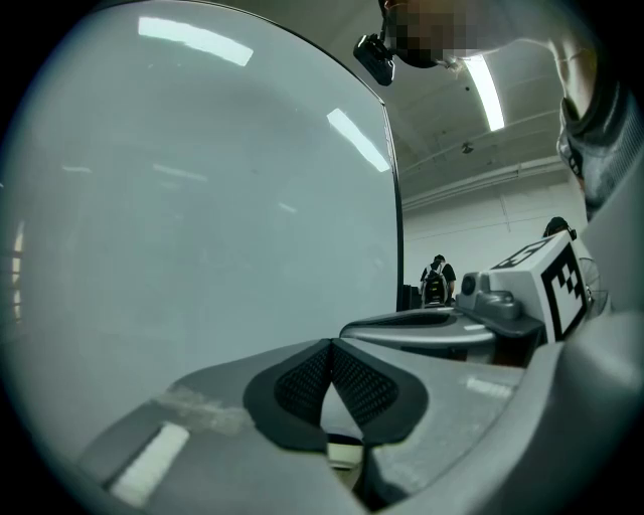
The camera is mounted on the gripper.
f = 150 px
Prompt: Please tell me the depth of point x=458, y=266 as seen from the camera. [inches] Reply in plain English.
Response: The depth at point x=458, y=266 is 90.1 inches.

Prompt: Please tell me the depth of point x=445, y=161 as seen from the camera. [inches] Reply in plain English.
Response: The depth at point x=445, y=161 is 89.0 inches.

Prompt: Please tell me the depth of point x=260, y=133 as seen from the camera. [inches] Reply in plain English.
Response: The depth at point x=260, y=133 is 4.6 inches.

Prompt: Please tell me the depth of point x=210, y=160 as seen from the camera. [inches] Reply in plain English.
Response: The depth at point x=210, y=160 is 3.7 inches.

